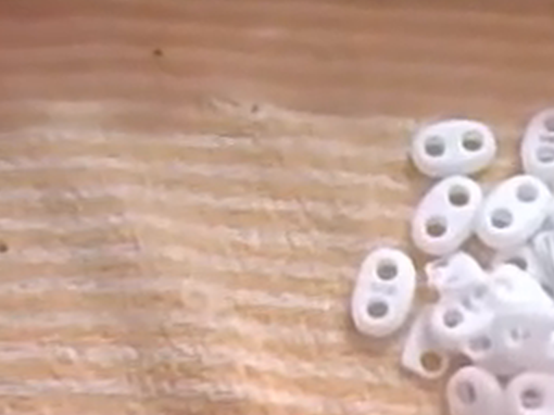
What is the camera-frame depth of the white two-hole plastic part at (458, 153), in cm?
35.2
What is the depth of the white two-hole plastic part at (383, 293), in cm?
33.6
